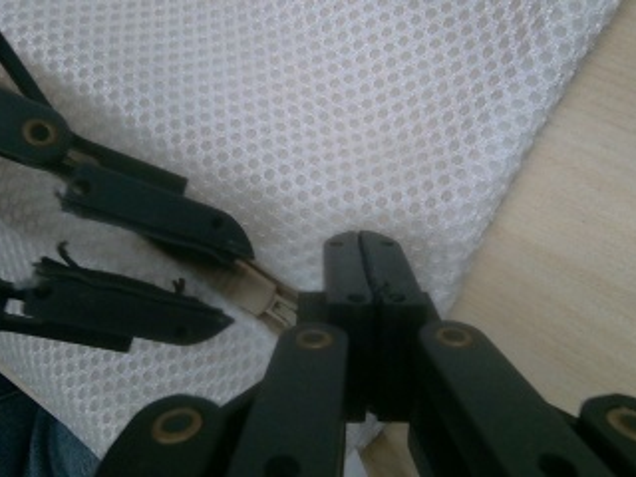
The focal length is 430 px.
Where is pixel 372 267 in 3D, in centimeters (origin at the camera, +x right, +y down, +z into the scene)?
(1.0, 0.5, 7.8)

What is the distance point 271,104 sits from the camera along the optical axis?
118 millimetres

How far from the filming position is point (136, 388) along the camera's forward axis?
0.389 feet

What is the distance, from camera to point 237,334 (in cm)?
11.5

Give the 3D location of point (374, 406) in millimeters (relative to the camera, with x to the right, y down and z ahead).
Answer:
(10, 29, 74)

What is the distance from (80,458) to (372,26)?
0.729 feet

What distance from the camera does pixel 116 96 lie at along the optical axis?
0.128 m

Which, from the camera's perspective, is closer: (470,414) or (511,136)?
(470,414)

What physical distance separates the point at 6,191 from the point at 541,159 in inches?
6.01

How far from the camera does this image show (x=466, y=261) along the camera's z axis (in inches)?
4.12

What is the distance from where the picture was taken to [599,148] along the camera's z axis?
0.323 ft

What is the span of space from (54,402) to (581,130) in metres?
0.160

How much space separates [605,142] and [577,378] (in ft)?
0.180

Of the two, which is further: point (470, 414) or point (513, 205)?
point (513, 205)

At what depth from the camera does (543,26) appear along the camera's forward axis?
0.325 feet

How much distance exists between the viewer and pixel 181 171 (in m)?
0.122

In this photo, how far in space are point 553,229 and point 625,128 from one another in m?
0.028

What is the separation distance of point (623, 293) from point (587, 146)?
34 millimetres

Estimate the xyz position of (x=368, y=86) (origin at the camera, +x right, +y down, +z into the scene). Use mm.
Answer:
(13, -39, 111)

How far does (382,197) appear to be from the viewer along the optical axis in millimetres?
108
